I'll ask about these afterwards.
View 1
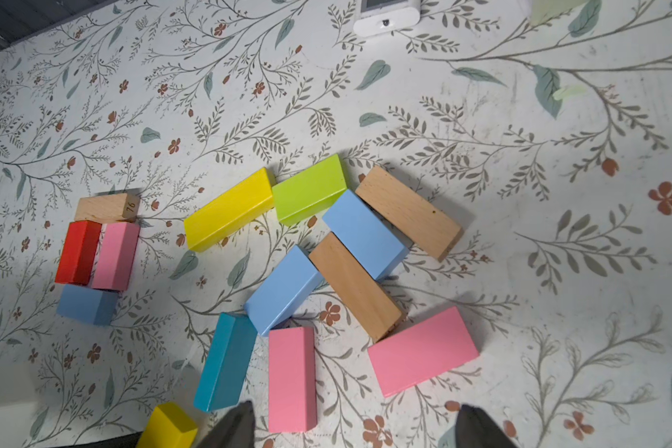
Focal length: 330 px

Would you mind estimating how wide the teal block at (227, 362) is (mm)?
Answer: 30 millimetres
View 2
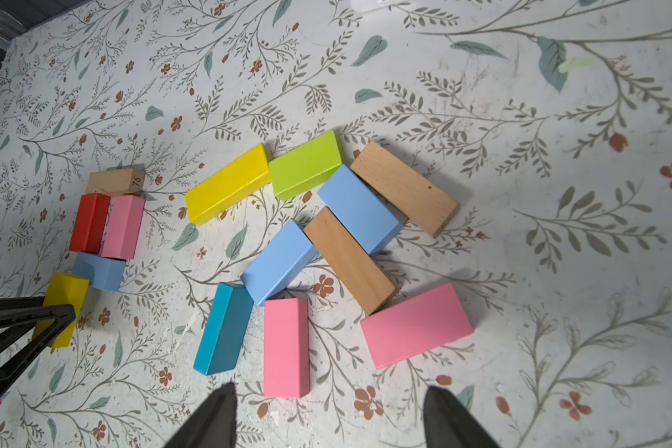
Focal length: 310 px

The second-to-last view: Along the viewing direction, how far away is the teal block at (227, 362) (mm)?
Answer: 229 millimetres
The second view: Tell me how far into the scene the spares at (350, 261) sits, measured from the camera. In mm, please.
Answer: 209 millimetres
